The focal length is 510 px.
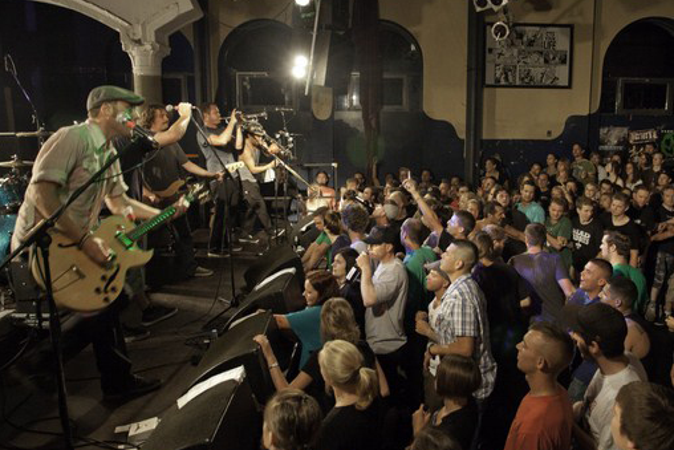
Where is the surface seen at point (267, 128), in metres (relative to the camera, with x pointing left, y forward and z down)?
(1.35, 10.34, -1.94)

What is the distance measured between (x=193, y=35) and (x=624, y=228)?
8.44 meters

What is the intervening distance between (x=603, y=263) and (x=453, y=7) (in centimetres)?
815

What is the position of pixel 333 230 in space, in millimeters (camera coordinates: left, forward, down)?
(14, 4838, 43)

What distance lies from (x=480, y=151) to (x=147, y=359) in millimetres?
7516

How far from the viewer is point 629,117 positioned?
10.1 m

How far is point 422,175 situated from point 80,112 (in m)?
6.61

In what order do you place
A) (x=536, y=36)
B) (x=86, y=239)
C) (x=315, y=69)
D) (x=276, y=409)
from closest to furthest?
(x=276, y=409)
(x=86, y=239)
(x=315, y=69)
(x=536, y=36)

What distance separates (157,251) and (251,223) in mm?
3159

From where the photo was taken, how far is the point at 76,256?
3.61 metres

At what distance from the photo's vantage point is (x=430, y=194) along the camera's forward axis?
20.1 feet

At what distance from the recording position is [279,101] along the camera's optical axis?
1046 centimetres

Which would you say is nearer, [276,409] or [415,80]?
[276,409]

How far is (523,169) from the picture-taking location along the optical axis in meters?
10.2

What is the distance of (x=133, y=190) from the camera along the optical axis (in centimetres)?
568

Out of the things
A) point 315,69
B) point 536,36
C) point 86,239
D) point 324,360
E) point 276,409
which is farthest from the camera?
point 536,36

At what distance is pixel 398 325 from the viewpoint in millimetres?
3481

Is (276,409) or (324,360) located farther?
(324,360)

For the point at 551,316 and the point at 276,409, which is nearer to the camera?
the point at 276,409

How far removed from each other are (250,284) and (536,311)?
3.07 m

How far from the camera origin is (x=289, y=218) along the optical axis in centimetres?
998

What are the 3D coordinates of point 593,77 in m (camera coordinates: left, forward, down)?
(-5.31, 9.90, -3.04)

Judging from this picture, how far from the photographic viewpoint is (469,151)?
32.7 feet
